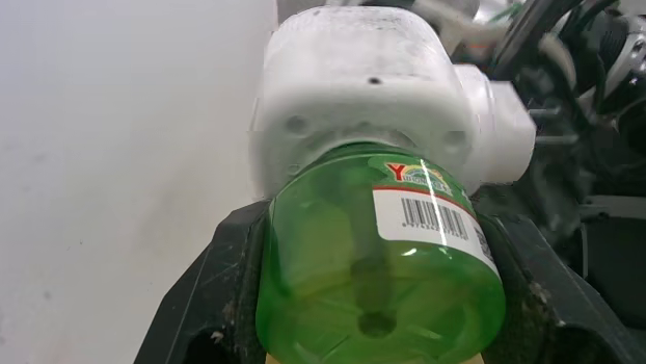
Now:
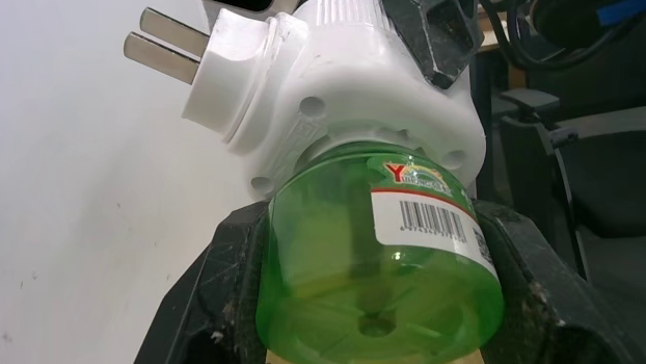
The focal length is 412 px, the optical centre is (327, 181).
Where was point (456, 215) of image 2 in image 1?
on the gripper
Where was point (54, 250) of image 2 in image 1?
[104, 221]
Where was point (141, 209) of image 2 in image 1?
[183, 196]
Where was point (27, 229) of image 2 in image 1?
[87, 198]
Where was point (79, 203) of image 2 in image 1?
[134, 181]
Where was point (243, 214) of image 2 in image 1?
on the gripper
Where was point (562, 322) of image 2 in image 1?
on the gripper
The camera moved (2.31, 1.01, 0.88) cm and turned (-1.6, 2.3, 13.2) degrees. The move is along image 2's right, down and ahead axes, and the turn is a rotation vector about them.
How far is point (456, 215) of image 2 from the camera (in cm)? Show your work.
In image 1: it moves with the camera, so can't triangulate
Estimated depth ~ 7.0 cm
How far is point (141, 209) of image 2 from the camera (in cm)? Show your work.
In image 1: (183, 196)
Lens distortion: small
Without the rotation = (183, 196) rotated by (1.6, -2.3, -13.2) degrees = (171, 220)
Disparity in x = 171 - 141 = 30 px
Pixels from centre = 171 - 327 = -156 px
Depth = (focal length * move right - pixels from centre * move ahead) / disparity = (412 * 2.31 - (-156) * 0.88) / 30 = (951.72 - (-137.28)) / 30 = 1089 / 30 = 36.3 cm
